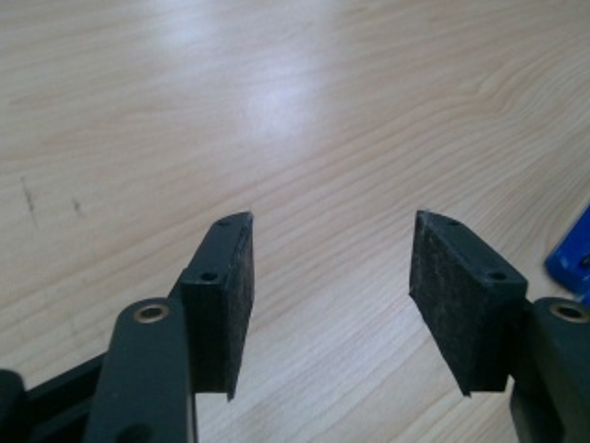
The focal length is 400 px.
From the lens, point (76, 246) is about 7.7 inches away.
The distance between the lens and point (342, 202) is 8.9 inches.
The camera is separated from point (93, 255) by 7.6 inches.
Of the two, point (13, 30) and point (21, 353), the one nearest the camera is point (21, 353).
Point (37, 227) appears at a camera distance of 7.9 inches.
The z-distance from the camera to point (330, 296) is 7.4 inches.
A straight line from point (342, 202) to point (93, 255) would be 5.2 inches long.
